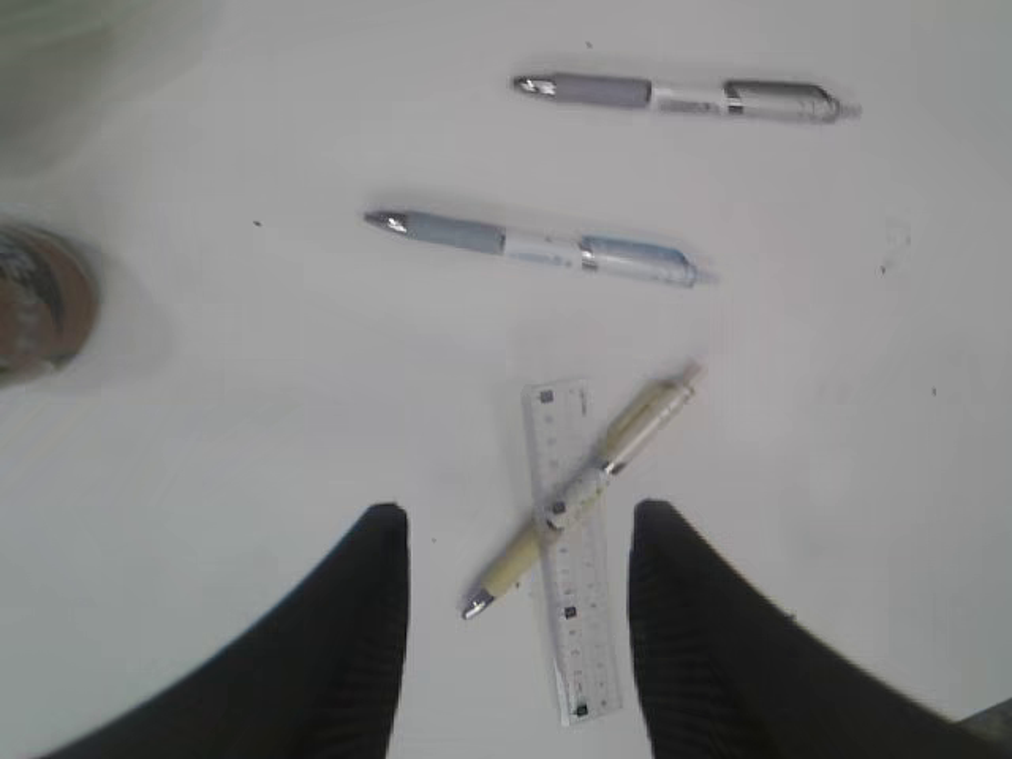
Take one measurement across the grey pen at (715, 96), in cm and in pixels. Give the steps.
True size ~ 15.1 cm
Opposite edges: (514, 82), (858, 106)
Apparent size = sqrt((858 - 514)**2 + (106 - 82)**2) = 345 px
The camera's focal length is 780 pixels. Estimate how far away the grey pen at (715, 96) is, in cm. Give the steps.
Distance from the camera = focal length * true size / apparent size = 780 * 15.1 / 345 = 34.1 cm
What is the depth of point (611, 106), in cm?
32.0
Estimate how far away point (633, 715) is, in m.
0.355
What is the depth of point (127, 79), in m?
0.290
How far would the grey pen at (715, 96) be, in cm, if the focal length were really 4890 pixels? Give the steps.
Distance from the camera = focal length * true size / apparent size = 4890 * 15.1 / 345 = 214.0 cm
